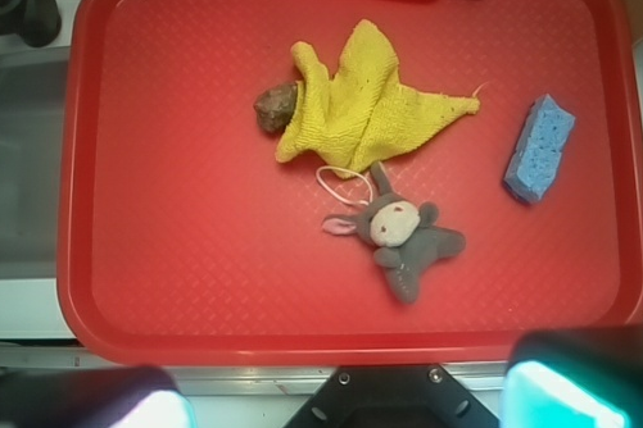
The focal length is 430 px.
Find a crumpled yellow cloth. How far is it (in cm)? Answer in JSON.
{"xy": [354, 109], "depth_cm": 27.7}
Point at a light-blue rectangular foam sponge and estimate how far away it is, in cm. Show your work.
Pixel: (539, 146)
Opposite edges: (521, 201), (557, 103)
Size in the image = sqrt((557 - 521)^2 + (201 - 103)^2) = 104 px
Real size ≈ 7.3 cm
Depth = focal length * real size / size in the image = 430 * 7.3 / 104 = 30.2 cm
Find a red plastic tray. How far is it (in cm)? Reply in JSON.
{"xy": [195, 278], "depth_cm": 29.6}
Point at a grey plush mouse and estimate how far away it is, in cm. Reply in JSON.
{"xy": [401, 233], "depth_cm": 26.5}
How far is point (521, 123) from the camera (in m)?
0.311
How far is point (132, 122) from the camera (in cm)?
30.7
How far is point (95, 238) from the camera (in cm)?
29.8
